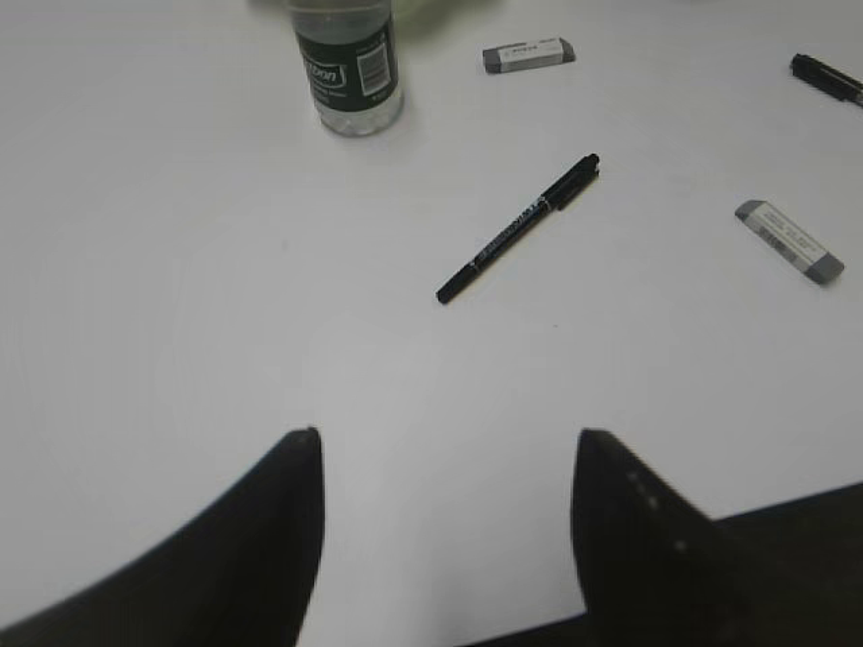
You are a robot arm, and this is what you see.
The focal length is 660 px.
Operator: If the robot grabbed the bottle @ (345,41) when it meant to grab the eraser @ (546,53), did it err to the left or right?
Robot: left
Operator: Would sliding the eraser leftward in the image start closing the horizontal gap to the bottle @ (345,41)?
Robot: yes
